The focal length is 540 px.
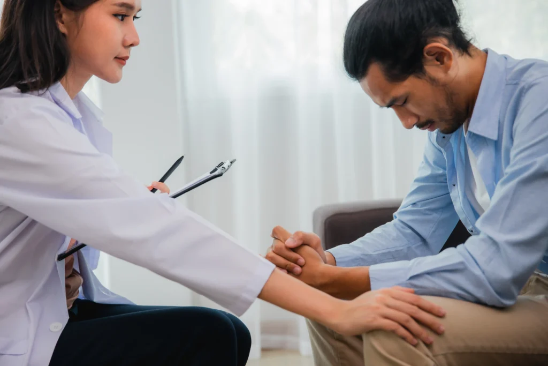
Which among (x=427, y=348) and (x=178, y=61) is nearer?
(x=427, y=348)

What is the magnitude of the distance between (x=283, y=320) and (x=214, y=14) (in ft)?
4.43

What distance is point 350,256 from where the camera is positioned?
4.49ft

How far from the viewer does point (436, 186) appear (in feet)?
4.68

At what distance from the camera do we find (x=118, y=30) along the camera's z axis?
1117 mm

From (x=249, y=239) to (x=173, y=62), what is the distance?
0.82 metres

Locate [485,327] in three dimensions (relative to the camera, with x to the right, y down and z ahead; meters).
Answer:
(0.36, 0.25, 0.92)

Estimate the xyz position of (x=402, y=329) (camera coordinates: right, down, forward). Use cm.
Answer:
(20, 23, 86)

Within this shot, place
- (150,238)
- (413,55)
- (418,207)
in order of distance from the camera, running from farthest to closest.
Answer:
(418,207) → (413,55) → (150,238)

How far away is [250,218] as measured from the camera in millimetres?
2334

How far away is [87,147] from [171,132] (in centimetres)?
139

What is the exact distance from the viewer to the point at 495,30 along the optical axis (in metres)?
2.31

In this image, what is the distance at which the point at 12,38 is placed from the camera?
107 centimetres

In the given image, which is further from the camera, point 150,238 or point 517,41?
point 517,41

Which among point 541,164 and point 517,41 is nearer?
point 541,164

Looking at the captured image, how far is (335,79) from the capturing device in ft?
7.46

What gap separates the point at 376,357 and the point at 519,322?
0.27 meters

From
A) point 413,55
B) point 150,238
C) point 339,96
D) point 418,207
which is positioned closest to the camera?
point 150,238

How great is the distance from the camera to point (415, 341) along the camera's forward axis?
2.83 feet

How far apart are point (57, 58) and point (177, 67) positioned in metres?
1.25

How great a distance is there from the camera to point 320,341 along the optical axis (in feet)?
3.78

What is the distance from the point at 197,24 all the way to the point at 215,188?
2.28ft

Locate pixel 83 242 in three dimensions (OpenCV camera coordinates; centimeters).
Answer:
(-33, 10, 92)
